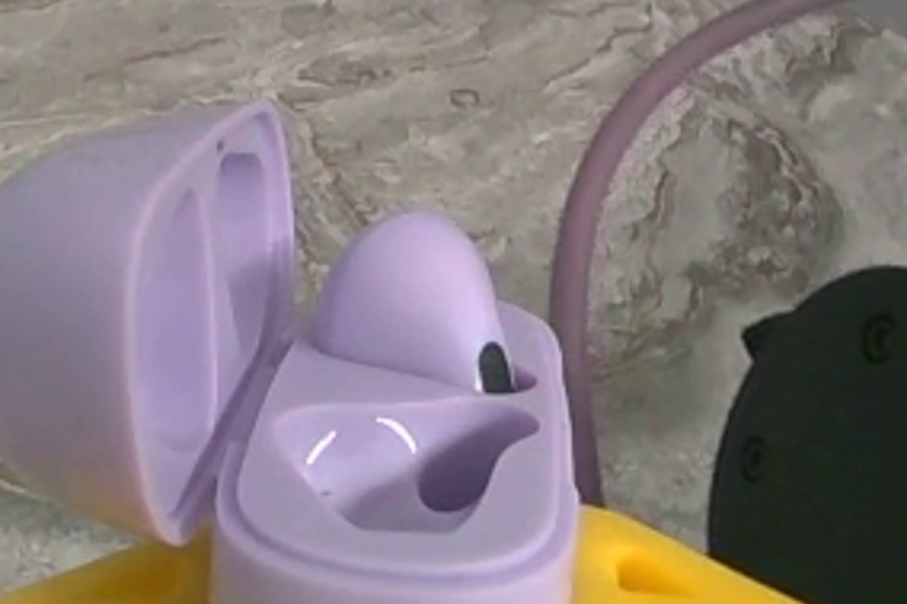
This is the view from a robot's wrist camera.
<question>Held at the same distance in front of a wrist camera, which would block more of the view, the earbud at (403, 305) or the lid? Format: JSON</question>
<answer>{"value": "the lid"}</answer>
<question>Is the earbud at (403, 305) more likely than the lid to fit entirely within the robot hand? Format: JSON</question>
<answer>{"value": "yes"}</answer>
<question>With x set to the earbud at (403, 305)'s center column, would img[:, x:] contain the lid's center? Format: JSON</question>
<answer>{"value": "no"}</answer>
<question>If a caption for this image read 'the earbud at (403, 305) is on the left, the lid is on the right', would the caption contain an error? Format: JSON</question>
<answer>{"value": "yes"}</answer>
